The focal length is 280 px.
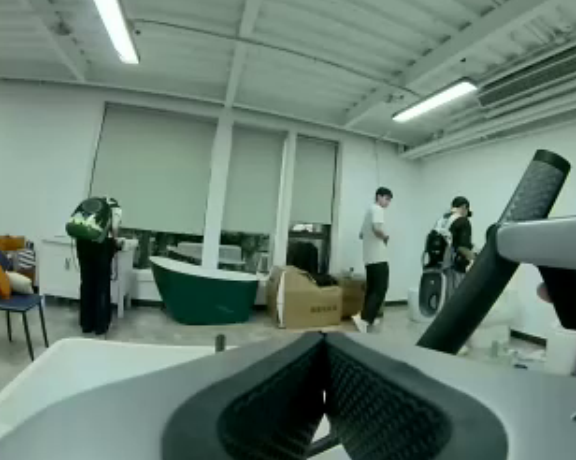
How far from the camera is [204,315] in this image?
2.983 metres

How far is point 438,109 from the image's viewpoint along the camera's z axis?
3.120 metres

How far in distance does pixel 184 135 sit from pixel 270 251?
195.3cm

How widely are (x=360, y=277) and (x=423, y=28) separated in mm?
2891

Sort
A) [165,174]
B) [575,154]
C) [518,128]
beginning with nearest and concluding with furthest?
[575,154], [518,128], [165,174]

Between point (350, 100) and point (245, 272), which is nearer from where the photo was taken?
point (350, 100)

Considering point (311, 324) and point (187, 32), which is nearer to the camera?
point (187, 32)

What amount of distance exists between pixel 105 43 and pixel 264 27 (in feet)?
5.747

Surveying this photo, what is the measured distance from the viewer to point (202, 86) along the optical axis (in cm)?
321.5

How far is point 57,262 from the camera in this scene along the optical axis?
2629 mm

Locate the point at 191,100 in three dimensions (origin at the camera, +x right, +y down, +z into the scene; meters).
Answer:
(-1.300, -1.684, 3.421)

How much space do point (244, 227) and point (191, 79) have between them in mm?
2022

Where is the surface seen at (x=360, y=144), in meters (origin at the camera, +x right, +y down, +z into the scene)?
(1.090, -1.294, 4.064)

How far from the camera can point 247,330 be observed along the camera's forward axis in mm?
3004

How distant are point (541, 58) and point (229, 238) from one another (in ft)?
13.082

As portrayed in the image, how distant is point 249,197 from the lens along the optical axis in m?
3.817

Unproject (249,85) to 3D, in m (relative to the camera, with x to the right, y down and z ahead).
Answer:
(-0.501, -1.771, 3.199)

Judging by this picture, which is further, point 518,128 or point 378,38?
point 518,128

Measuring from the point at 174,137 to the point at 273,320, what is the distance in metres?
2.626

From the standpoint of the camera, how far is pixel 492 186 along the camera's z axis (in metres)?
2.989

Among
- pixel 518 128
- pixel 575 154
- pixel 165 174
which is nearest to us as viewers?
pixel 575 154

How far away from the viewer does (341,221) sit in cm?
399.9

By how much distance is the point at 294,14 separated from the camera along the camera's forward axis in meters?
1.864
